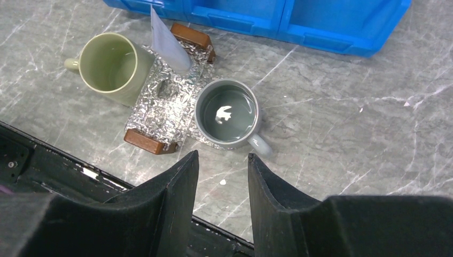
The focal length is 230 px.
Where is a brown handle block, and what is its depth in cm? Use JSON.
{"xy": [135, 138], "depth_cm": 33.5}
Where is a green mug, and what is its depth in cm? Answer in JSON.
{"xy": [114, 64], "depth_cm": 40.1}
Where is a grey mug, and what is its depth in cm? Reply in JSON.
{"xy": [228, 114], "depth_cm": 40.0}
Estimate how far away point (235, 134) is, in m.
0.395
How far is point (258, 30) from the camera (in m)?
0.367
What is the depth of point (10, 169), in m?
0.422
